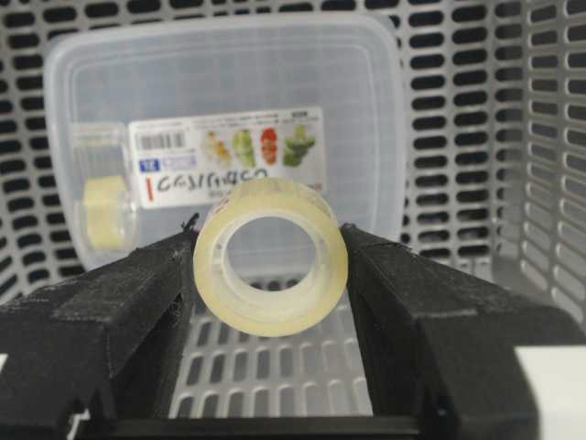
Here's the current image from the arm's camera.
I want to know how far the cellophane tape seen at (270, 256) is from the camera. 0.369 m
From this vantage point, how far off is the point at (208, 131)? 0.348 m
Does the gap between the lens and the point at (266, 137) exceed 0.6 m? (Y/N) N
